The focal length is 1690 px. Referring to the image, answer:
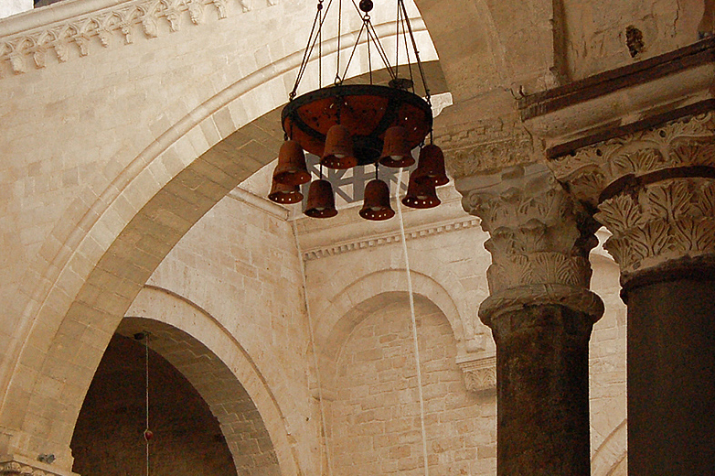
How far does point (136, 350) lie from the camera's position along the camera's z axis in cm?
1713

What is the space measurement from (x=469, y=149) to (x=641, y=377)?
4.69 feet

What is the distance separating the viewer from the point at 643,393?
227 inches

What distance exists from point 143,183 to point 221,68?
1.06m

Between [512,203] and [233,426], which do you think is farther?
[233,426]

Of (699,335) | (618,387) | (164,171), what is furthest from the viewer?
(618,387)

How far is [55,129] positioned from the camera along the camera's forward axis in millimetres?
13399

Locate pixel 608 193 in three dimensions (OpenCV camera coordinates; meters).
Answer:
(0.93, -0.16, 6.23)

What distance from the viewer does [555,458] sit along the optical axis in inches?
244

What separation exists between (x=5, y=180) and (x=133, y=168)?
1.25 metres

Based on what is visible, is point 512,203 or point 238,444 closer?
point 512,203

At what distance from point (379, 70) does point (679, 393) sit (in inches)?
264

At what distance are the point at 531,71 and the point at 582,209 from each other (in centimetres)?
57

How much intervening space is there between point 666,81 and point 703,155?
0.29 meters

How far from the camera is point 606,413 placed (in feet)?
50.1

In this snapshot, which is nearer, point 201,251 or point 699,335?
point 699,335

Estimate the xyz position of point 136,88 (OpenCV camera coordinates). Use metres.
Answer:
(-1.72, -1.16, 13.21)

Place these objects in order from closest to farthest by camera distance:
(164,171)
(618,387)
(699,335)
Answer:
(699,335) < (164,171) < (618,387)

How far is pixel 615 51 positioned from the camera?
6.18m

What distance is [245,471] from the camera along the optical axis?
629 inches

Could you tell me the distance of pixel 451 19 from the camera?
7.07m

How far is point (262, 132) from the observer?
12.7 meters

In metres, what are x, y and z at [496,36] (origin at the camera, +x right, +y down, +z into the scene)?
(0.56, -0.82, 6.84)
